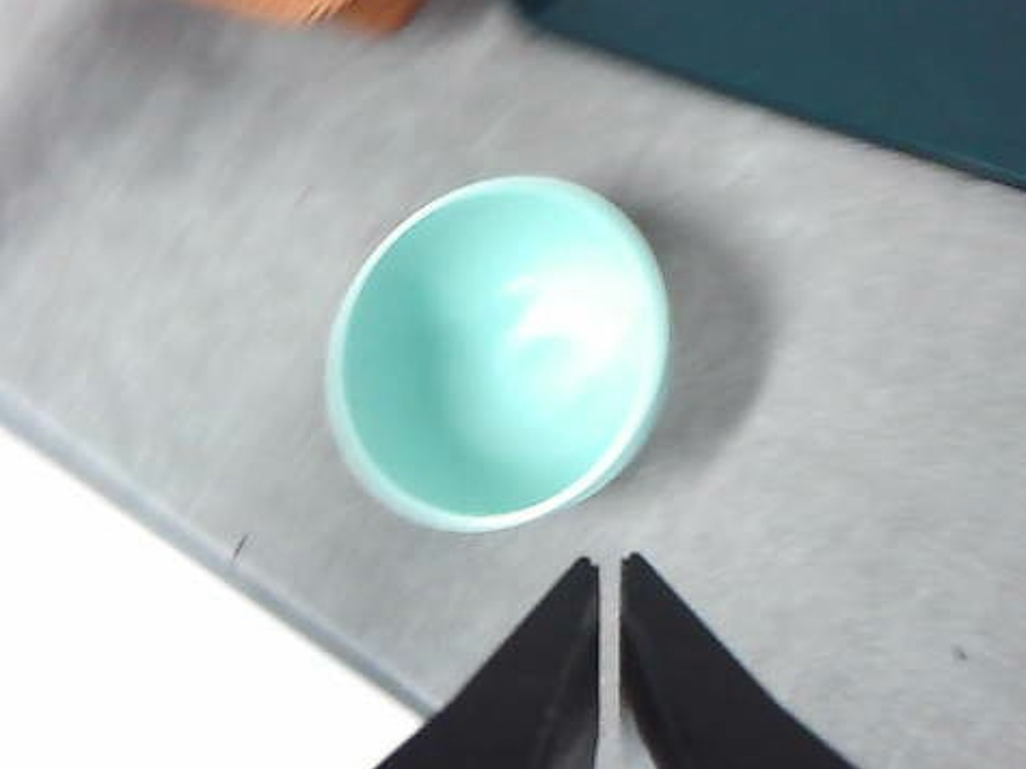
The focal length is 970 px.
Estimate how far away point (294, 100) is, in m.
0.455
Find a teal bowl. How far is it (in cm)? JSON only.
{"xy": [497, 353], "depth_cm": 37.9}
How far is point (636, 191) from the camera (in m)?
0.381
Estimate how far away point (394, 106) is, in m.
0.434
